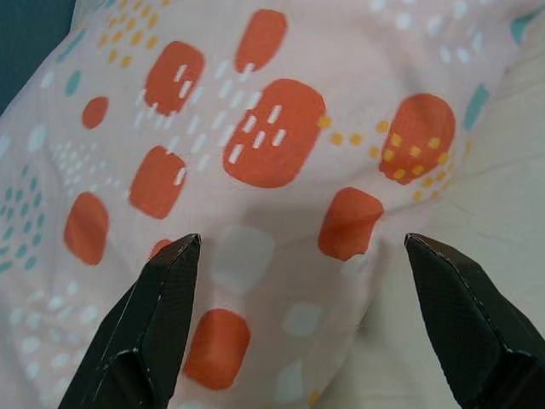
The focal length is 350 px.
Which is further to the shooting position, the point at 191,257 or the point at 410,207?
the point at 410,207

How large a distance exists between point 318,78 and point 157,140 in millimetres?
72

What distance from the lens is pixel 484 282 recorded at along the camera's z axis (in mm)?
82

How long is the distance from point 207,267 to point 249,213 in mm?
26

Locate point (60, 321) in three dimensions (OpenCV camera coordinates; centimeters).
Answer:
(-9.1, 5.3, 14.5)

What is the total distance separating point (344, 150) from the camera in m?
0.136

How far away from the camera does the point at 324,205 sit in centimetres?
13.9

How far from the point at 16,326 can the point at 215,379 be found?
93 millimetres

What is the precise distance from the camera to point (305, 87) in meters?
0.136

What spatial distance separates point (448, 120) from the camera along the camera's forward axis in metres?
0.143

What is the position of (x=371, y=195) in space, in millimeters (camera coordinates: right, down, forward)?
(40, -1, 143)

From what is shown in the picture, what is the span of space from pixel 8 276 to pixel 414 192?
192mm

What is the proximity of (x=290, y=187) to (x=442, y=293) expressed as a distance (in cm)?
6.6

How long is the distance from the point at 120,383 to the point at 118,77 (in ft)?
0.467

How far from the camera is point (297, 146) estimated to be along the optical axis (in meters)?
0.135

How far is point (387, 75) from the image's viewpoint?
0.136 metres

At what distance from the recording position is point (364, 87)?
0.136m

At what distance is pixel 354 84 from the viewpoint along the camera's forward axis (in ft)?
0.445

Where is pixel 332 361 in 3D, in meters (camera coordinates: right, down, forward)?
(0.025, 0.071, 0.148)

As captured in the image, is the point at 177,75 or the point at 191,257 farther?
the point at 177,75
